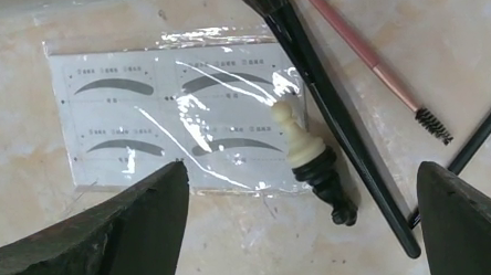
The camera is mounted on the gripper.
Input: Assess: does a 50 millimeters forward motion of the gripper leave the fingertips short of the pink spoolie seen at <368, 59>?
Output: Yes.
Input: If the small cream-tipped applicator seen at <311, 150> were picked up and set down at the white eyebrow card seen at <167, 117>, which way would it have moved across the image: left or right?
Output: Left.
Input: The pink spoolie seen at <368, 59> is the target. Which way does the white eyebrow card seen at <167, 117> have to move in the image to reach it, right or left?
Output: Right.
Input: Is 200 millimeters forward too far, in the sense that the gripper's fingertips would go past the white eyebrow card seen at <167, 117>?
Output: Yes.
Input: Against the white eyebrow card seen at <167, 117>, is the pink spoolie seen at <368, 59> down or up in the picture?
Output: Up.
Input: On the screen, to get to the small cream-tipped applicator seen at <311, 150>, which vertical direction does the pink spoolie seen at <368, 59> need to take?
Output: Down.
